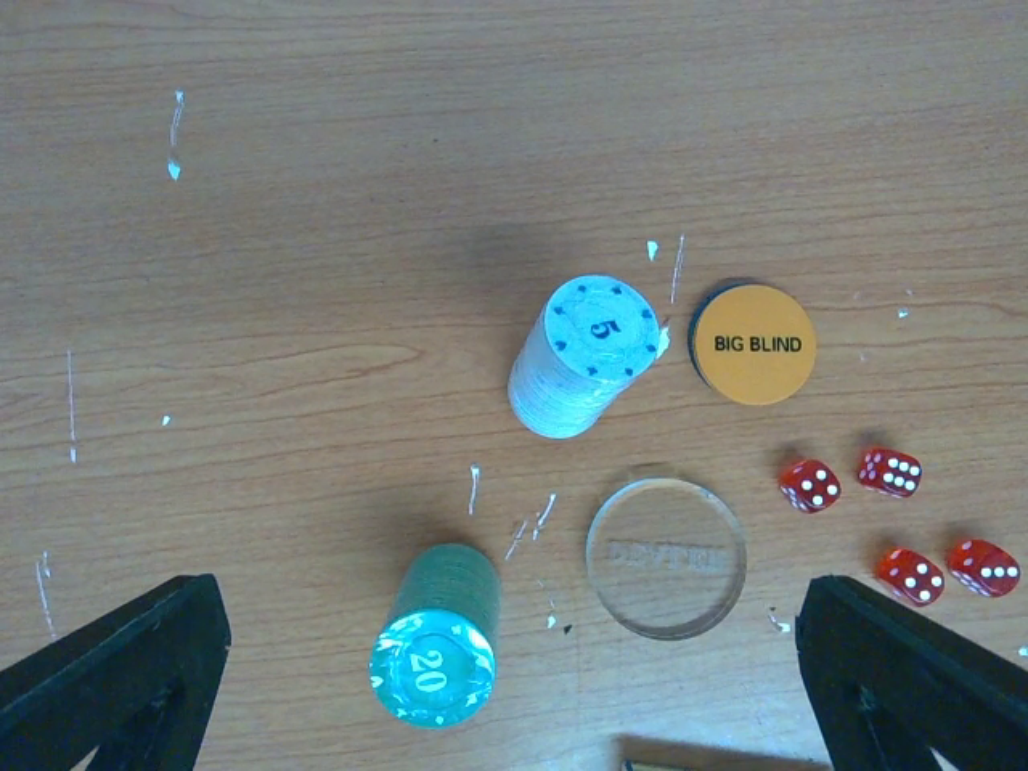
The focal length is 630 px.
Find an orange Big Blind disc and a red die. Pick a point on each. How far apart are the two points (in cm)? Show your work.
Orange Big Blind disc: pixel (755, 341), depth ~ 24.9 cm
Red die: pixel (980, 562), depth ~ 23.3 cm
Offset in the image plane ~ 11.5 cm
Depth offset = 24.9 - 23.3 = 1.6 cm
Distance = sqrt(offset in the image plane**2 + depth offset**2) = sqrt(11.5**2 + 1.6**2) = 11.6 cm
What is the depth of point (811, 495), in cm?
23.5
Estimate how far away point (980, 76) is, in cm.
26.7
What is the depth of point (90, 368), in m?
0.258
